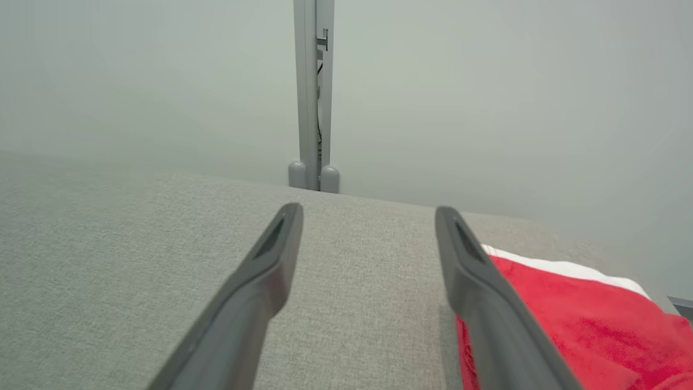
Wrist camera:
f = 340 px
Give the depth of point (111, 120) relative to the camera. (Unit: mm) 760
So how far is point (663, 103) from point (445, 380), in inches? 23.6
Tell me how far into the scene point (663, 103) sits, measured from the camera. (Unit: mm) 502
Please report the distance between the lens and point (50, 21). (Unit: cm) 66.5
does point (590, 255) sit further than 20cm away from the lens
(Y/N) Y
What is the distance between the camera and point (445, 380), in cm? 21.8
